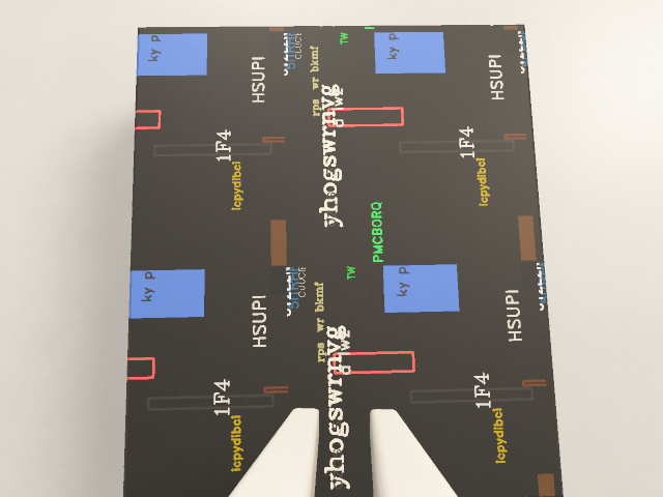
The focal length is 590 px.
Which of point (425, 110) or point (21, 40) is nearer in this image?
point (425, 110)

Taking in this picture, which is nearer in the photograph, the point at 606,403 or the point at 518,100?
the point at 518,100

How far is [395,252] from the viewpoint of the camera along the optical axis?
0.492 ft

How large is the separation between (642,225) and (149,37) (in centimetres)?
16.5

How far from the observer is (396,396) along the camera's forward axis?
0.14m

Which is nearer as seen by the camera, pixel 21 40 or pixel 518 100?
pixel 518 100

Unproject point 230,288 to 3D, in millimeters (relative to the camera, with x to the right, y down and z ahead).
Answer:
(-25, 10, 147)

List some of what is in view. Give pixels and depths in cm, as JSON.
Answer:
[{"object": "box", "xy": [337, 256], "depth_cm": 14.9}]

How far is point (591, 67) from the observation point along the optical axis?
8.05 inches

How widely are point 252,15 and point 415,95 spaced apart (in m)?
0.08

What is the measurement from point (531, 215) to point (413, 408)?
2.29 inches

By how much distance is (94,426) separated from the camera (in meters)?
0.18

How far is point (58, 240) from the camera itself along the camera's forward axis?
0.19 metres

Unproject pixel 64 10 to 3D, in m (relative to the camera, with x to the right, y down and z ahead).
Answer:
(-0.092, -0.082, 0.202)

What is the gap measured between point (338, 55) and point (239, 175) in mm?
42

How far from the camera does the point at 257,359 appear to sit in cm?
14.5

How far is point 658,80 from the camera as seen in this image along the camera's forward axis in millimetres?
204

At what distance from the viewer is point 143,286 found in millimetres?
147
